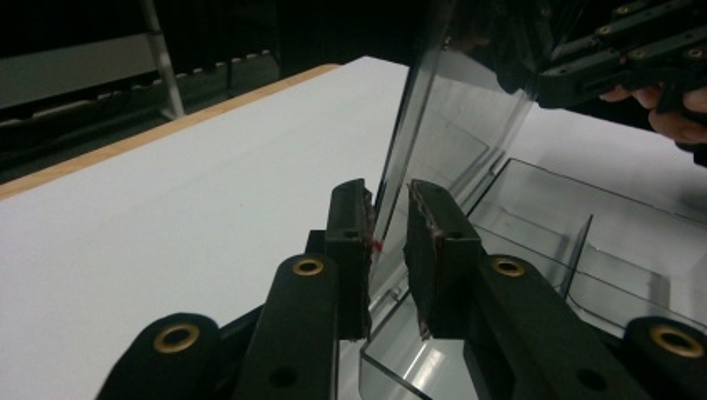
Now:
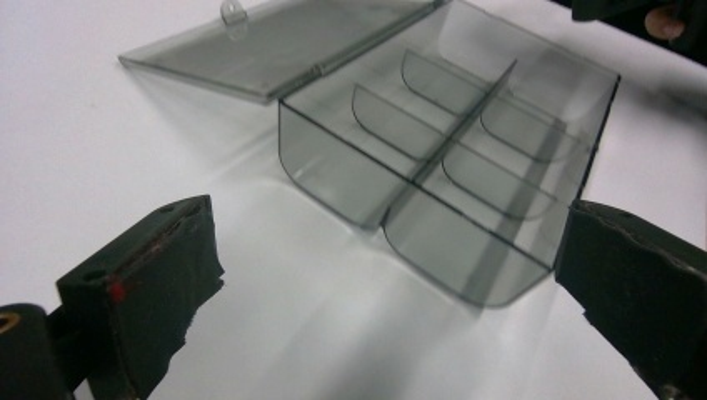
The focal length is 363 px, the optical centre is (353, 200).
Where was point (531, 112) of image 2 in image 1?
[620, 267]
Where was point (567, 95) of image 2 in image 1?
[662, 249]
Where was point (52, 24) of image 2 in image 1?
[134, 231]
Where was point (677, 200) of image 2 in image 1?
out of view
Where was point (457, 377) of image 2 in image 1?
out of view
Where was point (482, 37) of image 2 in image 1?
[548, 193]
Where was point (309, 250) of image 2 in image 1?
out of view
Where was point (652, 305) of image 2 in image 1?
on the gripper
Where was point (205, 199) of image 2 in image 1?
on the gripper
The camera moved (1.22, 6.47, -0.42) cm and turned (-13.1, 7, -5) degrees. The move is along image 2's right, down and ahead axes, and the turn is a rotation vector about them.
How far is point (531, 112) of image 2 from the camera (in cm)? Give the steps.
In image 1: (620, 267)
Lens distortion: small
Without the rotation = (620, 267) rotated by (13.1, -7, 5) degrees = (550, 200)
Shift in y = 200 − 112 = 88 px
Pixels from centre = 200 − 200 = 0 px
Depth = (focal length × move down − pixels from centre × move ahead) ÷ shift = (363 × 6.47 − 0 × (-0.42)) ÷ 88 = (2348.61 − 0) ÷ 88 = 2348.61 ÷ 88 = 26.7 cm
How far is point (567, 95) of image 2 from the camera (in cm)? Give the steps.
In image 1: (662, 249)
Lens distortion: small
Without the rotation = (662, 249) rotated by (13.1, -7, 5) degrees = (588, 187)
Shift in y = 187 − 95 = 92 px
Pixels from centre = 187 − 200 = -13 px
Depth = (focal length × move down − pixels from centre × move ahead) ÷ shift = (363 × 6.47 − (-13) × (-0.42)) ÷ 92 = (2348.61 − 5.46) ÷ 92 = 2343.15 ÷ 92 = 25.5 cm
